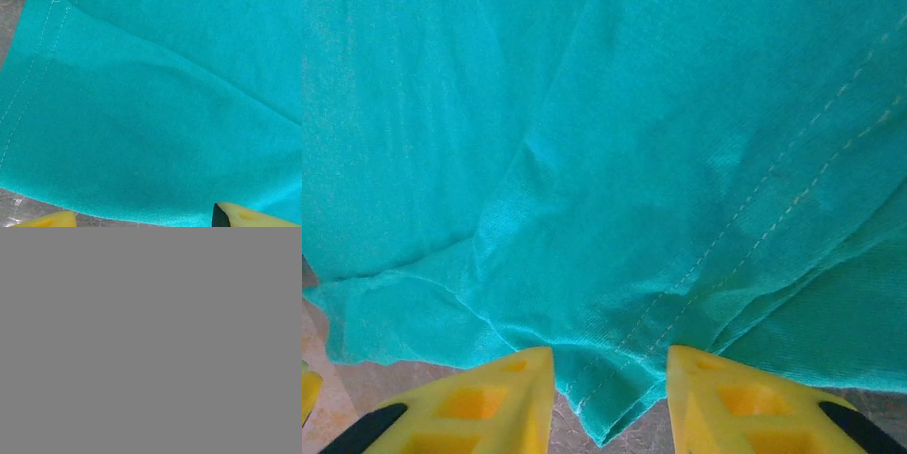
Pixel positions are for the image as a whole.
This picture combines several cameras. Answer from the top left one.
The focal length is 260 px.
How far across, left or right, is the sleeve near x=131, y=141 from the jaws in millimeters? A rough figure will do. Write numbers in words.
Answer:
Six millimetres to the left
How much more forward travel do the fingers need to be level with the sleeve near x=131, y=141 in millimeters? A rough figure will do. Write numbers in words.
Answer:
Forty-six millimetres
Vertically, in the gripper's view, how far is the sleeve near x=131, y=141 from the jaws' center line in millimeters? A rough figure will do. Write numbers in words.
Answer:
Five millimetres up
